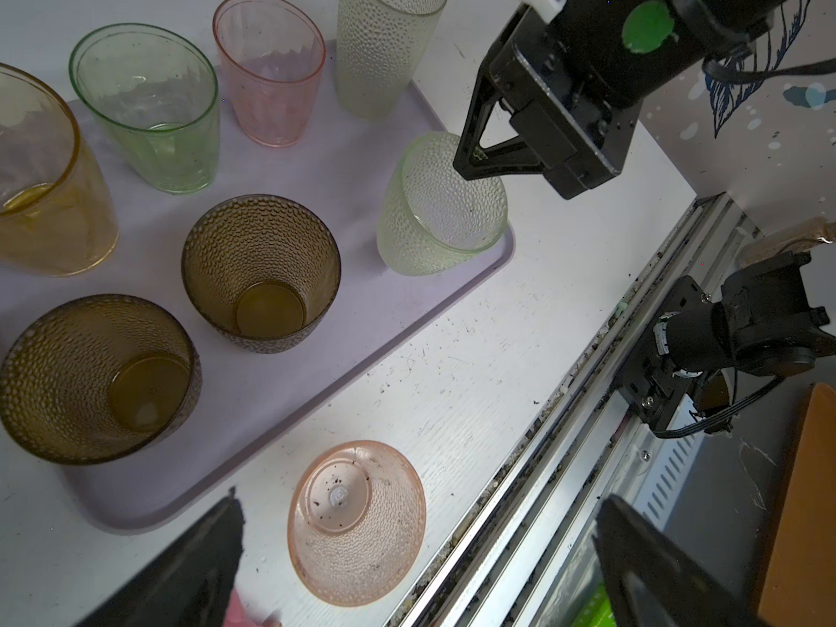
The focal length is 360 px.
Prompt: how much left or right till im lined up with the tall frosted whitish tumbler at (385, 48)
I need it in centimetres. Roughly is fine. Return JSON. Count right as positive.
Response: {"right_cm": -2}

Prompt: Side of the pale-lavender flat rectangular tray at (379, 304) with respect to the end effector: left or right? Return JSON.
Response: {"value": "left"}

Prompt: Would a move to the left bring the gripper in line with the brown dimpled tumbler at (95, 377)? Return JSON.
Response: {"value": true}

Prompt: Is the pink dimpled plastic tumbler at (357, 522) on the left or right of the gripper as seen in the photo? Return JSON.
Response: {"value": "left"}

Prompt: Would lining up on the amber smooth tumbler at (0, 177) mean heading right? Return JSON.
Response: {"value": false}

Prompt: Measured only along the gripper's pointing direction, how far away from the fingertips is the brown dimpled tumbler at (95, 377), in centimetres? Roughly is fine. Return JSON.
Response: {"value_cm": 11}

